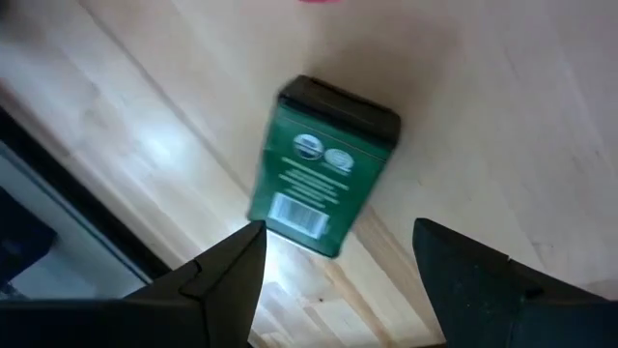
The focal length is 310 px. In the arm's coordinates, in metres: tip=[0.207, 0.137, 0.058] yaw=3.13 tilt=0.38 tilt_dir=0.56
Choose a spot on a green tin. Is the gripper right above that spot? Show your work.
Green tin: at (323, 165)
Spot straight below the gripper: (362, 174)
Gap right in the picture ≈ -0.018 m
Gap up in the picture ≈ 0.001 m
Picture right, in the arm's axes = (cos(yaw), sin(yaw)) = (cos(3.13), sin(3.13)) = (-1.000, 0.012)
Picture up, in the arm's axes = (-sin(yaw), cos(yaw)) = (-0.012, -1.000)
Move = gap right × picture right + gap up × picture up = -0.018 × (-1.000, 0.012) + 0.001 × (-0.012, -1.000) = (0.018, -0.001) m
Target = tip + move = (0.207, 0.137) + (0.018, -0.001) = (0.225, 0.136) m
Distance to move = √(0.018² + (-0.001)²) = 0.018 m
Lined up (within 0.02 m)? 0.018 < 0.02, so yes
